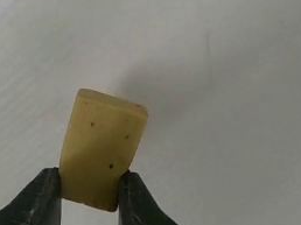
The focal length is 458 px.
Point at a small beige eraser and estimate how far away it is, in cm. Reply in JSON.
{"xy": [105, 146], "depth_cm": 13.6}
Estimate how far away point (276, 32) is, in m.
0.16
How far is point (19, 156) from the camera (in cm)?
17.7
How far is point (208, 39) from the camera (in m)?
0.16
